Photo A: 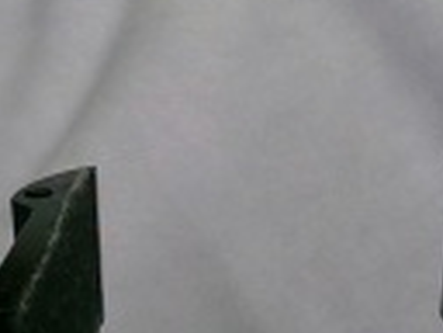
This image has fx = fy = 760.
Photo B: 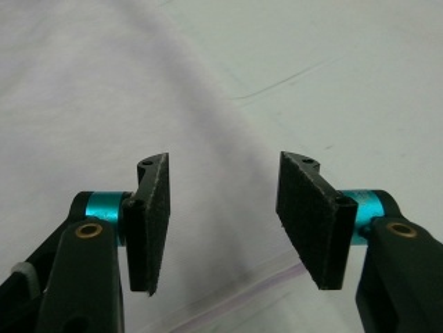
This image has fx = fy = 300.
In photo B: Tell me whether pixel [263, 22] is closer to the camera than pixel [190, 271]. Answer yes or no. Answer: no
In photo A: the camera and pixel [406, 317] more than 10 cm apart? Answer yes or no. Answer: yes
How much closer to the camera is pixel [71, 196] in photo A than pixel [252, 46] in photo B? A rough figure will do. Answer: 14 cm
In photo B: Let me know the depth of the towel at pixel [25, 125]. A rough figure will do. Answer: about 20 cm
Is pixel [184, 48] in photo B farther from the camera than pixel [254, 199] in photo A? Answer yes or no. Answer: yes
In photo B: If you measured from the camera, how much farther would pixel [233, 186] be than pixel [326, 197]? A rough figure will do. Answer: about 9 cm
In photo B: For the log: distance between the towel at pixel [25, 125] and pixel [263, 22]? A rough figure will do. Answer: about 20 cm
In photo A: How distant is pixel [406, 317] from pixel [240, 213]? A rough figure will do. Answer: about 5 cm
